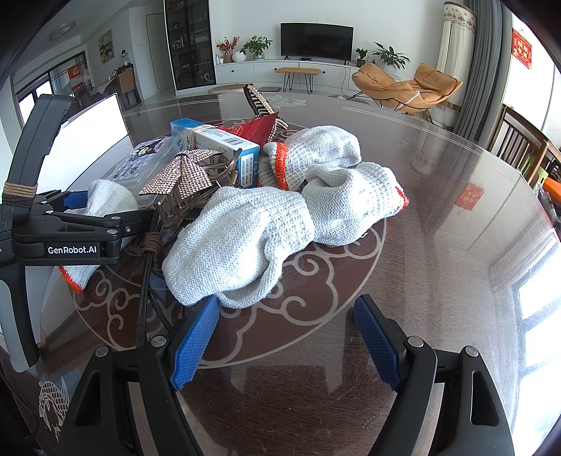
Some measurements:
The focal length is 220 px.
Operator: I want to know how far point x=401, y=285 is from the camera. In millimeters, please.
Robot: 147 mm
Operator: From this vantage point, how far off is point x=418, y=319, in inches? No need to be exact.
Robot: 5 in
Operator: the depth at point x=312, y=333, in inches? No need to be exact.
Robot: 5 in
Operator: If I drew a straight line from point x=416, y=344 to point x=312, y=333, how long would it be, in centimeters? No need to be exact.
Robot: 7 cm
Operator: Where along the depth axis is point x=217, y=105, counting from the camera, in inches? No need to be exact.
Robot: 16 in
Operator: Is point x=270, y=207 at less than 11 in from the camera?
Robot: Yes
